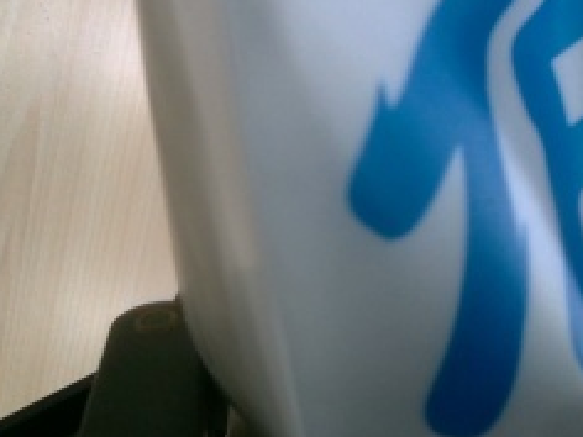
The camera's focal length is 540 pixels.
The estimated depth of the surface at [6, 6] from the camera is 7 inches.
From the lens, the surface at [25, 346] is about 10 inches away.
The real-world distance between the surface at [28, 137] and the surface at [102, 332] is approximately 6 inches.
